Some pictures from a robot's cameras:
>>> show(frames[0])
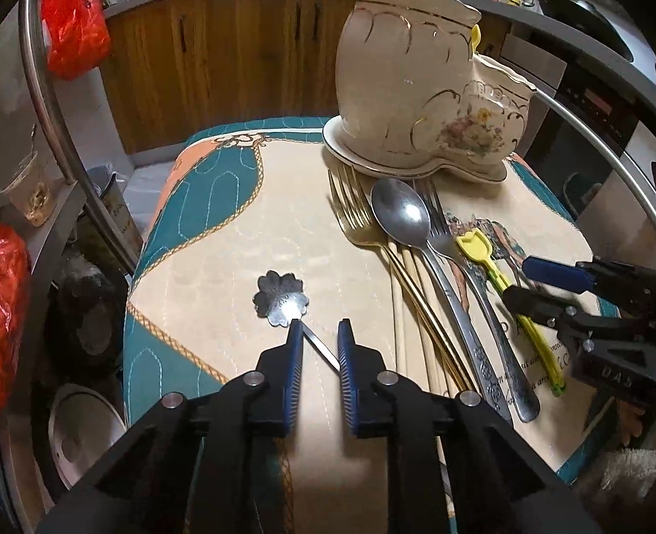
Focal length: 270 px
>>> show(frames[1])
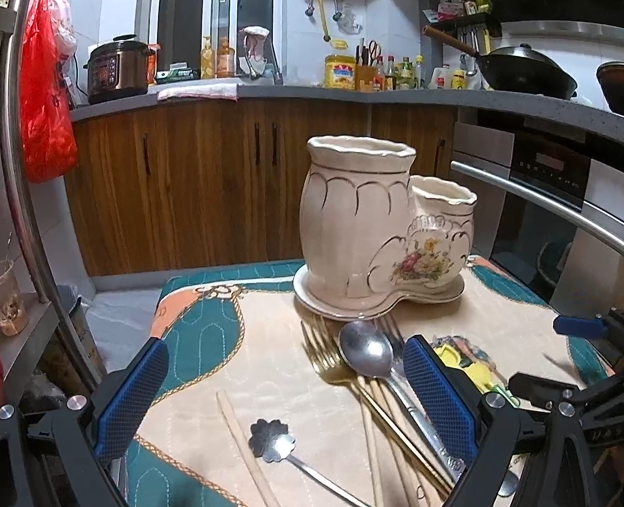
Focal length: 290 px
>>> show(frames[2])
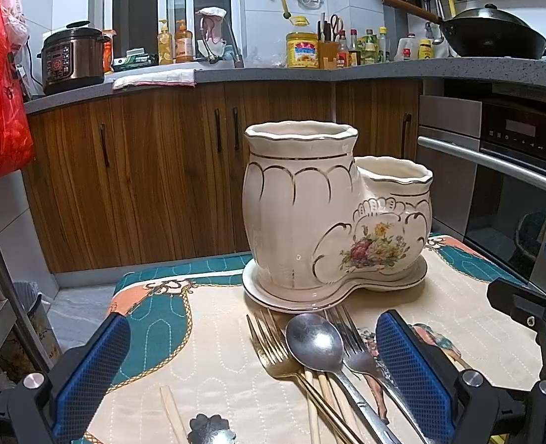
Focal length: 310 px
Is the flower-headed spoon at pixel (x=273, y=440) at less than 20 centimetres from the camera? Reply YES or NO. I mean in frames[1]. YES
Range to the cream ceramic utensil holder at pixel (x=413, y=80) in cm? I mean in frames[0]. 11.9 centimetres
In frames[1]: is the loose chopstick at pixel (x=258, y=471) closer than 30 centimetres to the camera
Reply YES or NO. YES
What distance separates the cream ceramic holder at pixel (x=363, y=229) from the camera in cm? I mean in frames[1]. 20.3 centimetres
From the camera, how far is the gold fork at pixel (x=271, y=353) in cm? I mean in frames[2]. 21.5 centimetres
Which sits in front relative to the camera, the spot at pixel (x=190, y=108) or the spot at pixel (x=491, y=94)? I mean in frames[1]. The spot at pixel (x=491, y=94)
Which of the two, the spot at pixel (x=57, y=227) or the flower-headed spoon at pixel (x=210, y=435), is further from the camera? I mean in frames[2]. The spot at pixel (x=57, y=227)
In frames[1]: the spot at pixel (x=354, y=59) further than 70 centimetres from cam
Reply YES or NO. YES
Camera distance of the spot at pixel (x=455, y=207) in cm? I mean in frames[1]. 22.7 centimetres
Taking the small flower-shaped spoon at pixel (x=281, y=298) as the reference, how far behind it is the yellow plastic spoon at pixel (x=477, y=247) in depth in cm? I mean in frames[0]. 3.4 centimetres
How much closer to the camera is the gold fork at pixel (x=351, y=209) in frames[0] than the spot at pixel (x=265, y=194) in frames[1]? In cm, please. 90.5 centimetres
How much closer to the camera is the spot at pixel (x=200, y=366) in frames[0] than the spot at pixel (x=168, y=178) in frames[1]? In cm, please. 82.9 centimetres
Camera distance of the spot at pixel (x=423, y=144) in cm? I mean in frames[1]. 77.7 centimetres
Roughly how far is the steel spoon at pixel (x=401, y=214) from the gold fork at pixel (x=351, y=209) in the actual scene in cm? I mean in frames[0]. 3.5 centimetres
